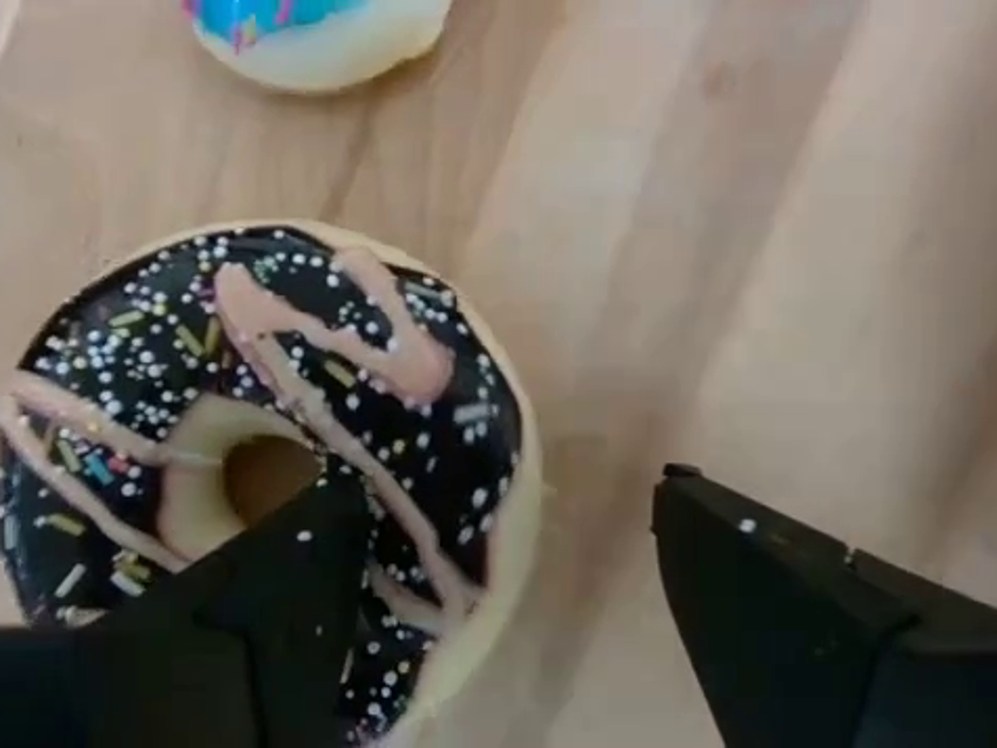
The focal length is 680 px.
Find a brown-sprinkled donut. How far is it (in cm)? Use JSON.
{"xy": [275, 330], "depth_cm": 9.0}
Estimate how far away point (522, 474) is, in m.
0.092
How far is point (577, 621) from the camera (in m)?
0.115
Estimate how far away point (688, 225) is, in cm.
11.3
